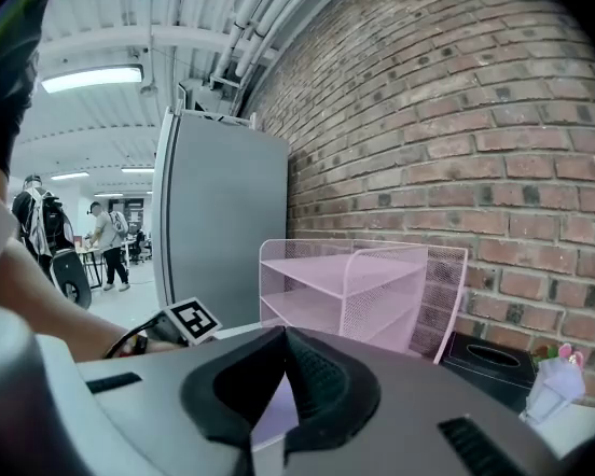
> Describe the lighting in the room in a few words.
Bright, from overhead ceiling lights
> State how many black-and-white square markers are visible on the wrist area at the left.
There is one black-and-white square marker.
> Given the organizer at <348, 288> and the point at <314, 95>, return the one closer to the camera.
Closer: the organizer at <348, 288>
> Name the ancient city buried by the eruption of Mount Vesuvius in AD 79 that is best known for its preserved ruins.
Pompeii
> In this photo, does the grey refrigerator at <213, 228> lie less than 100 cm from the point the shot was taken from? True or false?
true
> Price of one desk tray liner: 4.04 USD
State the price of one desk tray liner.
4.04 USD
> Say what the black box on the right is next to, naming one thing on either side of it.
The black box is between the pink mesh organizer and a small wrapped bouquet.
